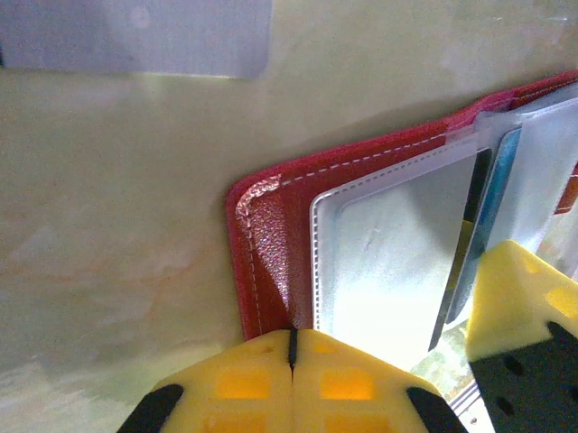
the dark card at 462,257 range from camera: 123 mm
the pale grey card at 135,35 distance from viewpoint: 46 mm
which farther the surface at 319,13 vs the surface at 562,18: the surface at 562,18
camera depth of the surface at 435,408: 57 mm
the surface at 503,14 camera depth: 94 mm
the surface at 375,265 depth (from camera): 95 mm
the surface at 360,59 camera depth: 71 mm
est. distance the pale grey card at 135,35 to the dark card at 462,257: 118 mm
